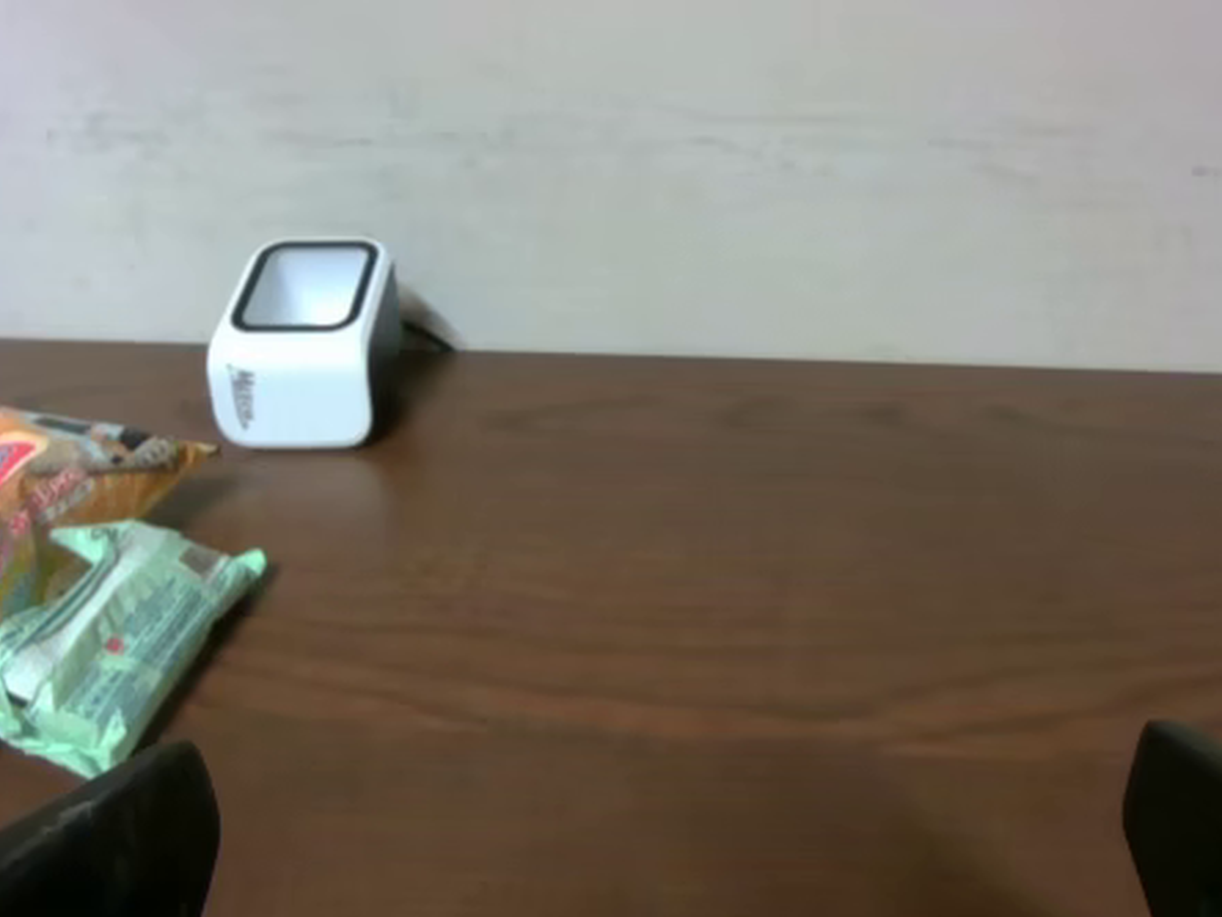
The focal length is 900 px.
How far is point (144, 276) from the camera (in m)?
0.61
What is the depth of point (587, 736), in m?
0.32
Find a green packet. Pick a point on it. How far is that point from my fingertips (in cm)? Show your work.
Where the fingertips would meet: at (653, 819), depth ≈ 9.5 cm
Green packet: at (67, 673), depth ≈ 30.0 cm
Ahead = object depth - fingertip depth = 30.0 - 9.5 = 20.5 cm
Right of the fingertips ≈ -19.9 cm
Down from the fingertips ≈ 2.7 cm
Straight-line distance = √(ahead² + right² + down²) = √(20.5² + (-19.9)² + 2.7²) = 28.7 cm
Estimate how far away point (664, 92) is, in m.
0.53
